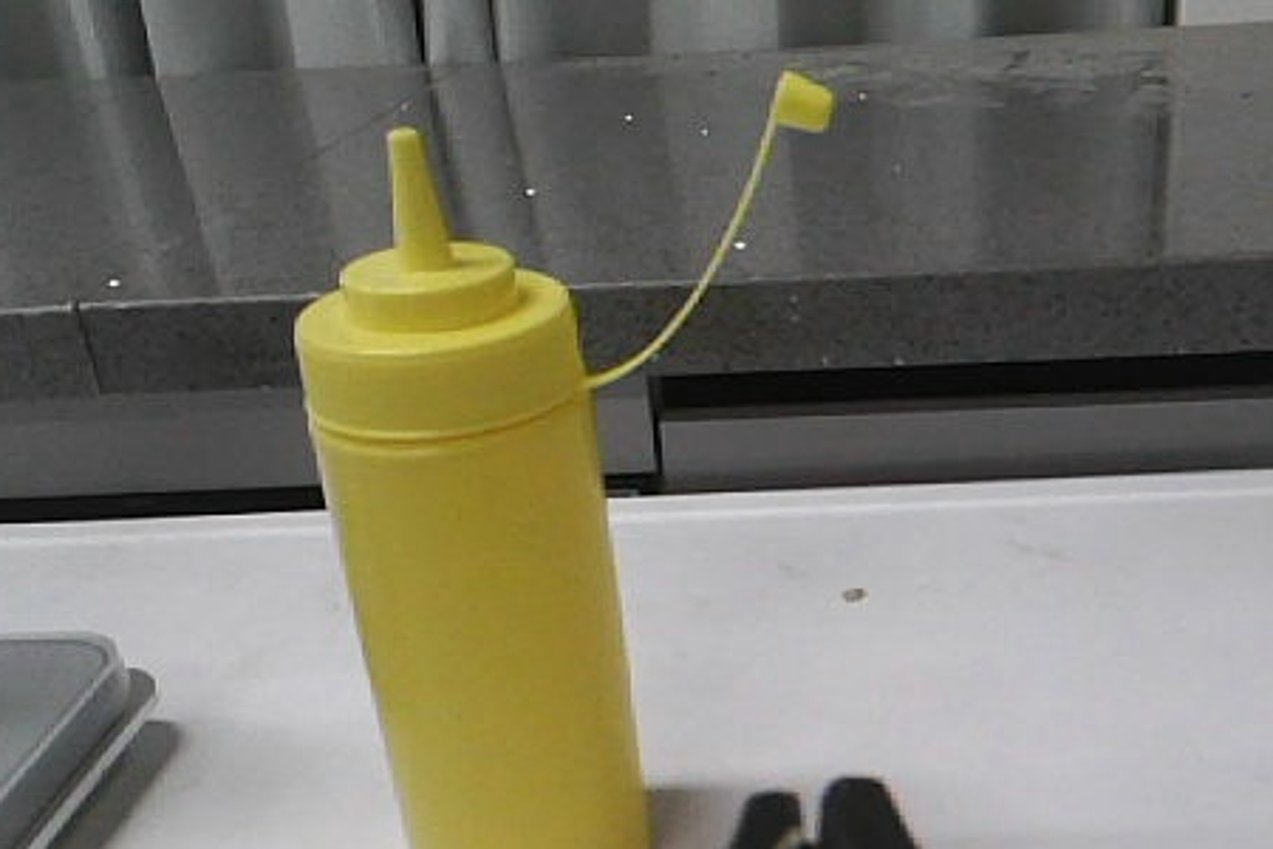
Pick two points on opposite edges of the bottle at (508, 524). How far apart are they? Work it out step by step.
Actual size ~ 6.0 cm
Endpoints: (342, 558), (603, 506)
Apparent size = sqrt((603 - 342)**2 + (558 - 506)**2) = 266 px
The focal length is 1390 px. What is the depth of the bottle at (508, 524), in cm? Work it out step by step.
Distance = focal length * actual size / apparent size = 1390 * 6.0 / 266 = 31.4 cm
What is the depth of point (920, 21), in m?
1.140
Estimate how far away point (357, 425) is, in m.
0.298
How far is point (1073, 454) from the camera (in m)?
0.601
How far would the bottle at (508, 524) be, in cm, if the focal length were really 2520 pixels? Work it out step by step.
Distance = focal length * actual size / apparent size = 2520 * 6.0 / 266 = 56.8 cm
